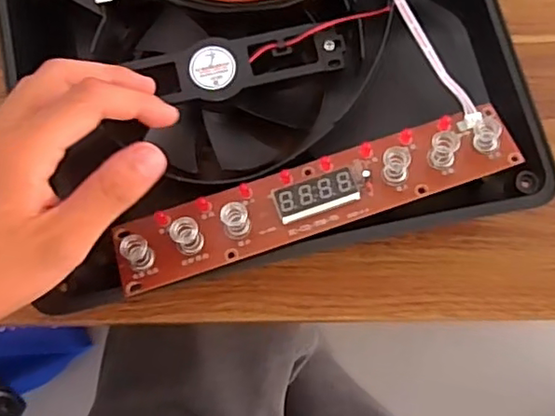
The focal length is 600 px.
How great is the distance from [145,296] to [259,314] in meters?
0.067

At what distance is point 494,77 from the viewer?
13.05 inches

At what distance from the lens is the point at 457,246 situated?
13.91 inches

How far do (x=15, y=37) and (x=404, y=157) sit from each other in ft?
0.722

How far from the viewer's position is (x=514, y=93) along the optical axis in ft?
1.056

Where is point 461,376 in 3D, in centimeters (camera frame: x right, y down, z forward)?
(36.0, 33.0, 116.8)

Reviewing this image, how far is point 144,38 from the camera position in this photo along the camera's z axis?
1.184 feet

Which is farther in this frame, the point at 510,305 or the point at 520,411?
the point at 520,411

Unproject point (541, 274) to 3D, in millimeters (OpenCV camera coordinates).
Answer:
(154, 39, 345)

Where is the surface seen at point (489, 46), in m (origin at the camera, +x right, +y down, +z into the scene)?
(0.119, -0.091, 0.334)

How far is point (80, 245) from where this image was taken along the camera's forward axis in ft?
0.862

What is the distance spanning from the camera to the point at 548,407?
3.527 feet

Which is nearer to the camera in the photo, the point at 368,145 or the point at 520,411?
the point at 368,145

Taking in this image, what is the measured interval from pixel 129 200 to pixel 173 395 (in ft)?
0.649

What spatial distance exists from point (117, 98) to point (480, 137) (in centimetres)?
18.1

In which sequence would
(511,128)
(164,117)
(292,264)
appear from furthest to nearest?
(292,264) > (511,128) > (164,117)

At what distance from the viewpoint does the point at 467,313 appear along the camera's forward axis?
343mm

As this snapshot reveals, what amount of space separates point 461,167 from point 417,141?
1.03 inches

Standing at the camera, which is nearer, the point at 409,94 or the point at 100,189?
the point at 100,189

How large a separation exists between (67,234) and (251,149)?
0.120 metres

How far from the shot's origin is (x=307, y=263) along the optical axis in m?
0.352

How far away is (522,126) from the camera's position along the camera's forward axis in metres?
0.318

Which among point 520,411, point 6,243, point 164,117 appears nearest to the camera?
point 6,243
